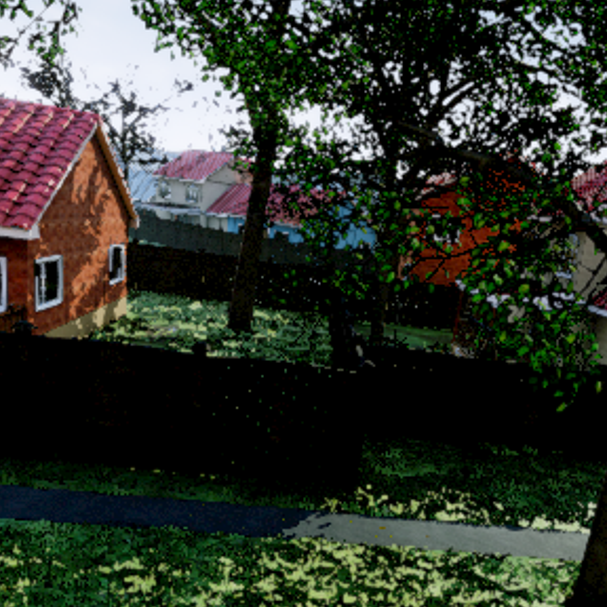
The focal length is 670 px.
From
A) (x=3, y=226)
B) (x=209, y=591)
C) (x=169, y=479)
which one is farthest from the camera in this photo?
(x=3, y=226)

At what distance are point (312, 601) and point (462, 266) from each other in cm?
3331

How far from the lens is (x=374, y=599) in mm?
9327

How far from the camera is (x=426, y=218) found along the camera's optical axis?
7721 millimetres

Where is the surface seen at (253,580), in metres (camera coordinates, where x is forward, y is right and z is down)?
(9.48, -0.72, 4.07)

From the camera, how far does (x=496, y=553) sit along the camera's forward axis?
10836mm

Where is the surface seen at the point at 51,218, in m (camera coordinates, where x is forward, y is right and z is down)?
(20.70, -6.81, -2.11)

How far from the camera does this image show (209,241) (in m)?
62.5

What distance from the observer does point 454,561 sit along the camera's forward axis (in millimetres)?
10524

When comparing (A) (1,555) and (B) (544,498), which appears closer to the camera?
(A) (1,555)

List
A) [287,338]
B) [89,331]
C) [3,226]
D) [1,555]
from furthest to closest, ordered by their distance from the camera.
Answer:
[287,338], [89,331], [3,226], [1,555]

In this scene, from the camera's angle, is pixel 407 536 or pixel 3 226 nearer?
pixel 407 536

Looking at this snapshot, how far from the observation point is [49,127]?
73.9ft

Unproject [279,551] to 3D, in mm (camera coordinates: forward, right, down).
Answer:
(10518, -380, 4022)

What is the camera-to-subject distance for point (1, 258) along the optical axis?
19.1m

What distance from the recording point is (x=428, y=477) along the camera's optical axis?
13.9 m

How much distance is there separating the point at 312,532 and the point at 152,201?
78036mm

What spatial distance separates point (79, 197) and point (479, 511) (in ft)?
53.0

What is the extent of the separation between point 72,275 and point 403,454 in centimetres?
1280

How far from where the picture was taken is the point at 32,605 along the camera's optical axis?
8.78 metres

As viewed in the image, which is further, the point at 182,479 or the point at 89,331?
the point at 89,331

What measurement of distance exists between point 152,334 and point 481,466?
14.9 m

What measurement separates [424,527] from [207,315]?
65.8 ft
